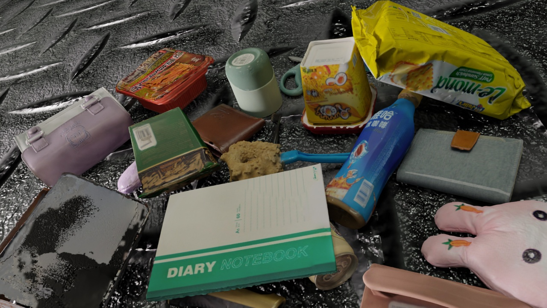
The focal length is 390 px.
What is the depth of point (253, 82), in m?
0.683
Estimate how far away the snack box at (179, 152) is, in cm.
58.7
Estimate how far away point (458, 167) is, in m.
0.484
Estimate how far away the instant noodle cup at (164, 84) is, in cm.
83.6
